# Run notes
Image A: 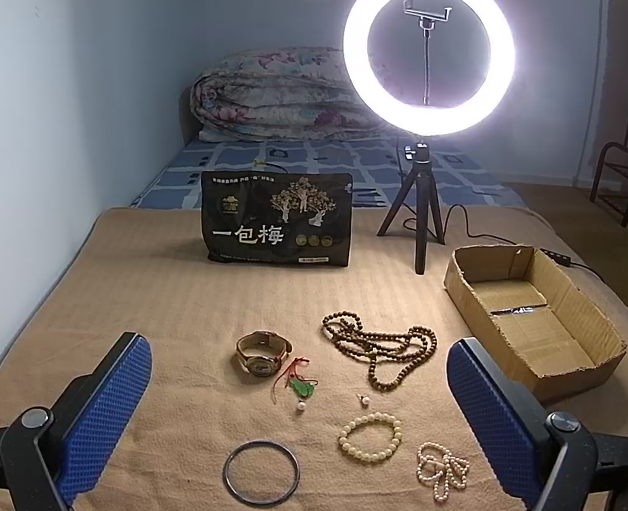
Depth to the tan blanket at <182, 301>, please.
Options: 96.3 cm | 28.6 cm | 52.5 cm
52.5 cm

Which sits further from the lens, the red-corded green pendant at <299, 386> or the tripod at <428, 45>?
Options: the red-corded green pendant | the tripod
the tripod

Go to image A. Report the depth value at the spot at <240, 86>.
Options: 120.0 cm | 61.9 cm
120.0 cm

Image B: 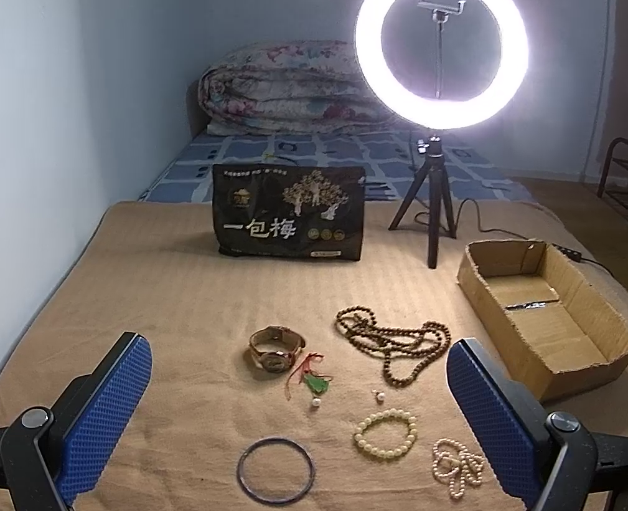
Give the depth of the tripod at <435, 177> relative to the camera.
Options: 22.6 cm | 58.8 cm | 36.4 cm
58.8 cm

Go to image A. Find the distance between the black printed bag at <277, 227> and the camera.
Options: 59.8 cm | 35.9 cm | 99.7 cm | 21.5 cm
59.8 cm

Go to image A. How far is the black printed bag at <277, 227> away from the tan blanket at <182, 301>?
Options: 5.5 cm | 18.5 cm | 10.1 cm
18.5 cm

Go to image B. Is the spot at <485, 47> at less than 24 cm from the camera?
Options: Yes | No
No

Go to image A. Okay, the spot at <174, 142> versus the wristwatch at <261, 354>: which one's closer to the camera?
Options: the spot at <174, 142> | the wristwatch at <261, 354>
the wristwatch at <261, 354>

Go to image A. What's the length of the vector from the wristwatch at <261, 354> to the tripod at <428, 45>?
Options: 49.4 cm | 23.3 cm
49.4 cm

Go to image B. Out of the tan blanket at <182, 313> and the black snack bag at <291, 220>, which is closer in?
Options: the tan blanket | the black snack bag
the tan blanket

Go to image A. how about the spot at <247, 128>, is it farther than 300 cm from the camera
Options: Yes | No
No

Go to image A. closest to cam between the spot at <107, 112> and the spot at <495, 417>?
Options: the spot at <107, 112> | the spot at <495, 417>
the spot at <495, 417>

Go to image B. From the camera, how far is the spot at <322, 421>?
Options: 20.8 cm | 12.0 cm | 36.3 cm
36.3 cm

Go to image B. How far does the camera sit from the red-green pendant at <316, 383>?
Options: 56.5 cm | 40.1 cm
40.1 cm

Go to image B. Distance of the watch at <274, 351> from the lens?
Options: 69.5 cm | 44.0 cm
44.0 cm

